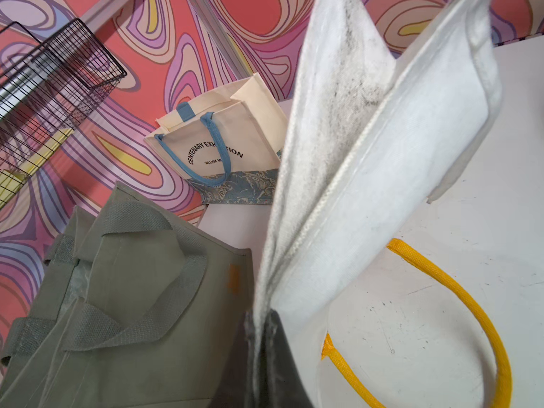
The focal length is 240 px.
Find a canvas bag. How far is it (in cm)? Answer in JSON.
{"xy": [218, 139], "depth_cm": 45.4}
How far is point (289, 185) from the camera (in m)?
0.09
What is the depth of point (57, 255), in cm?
33.2
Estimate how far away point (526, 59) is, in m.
0.43
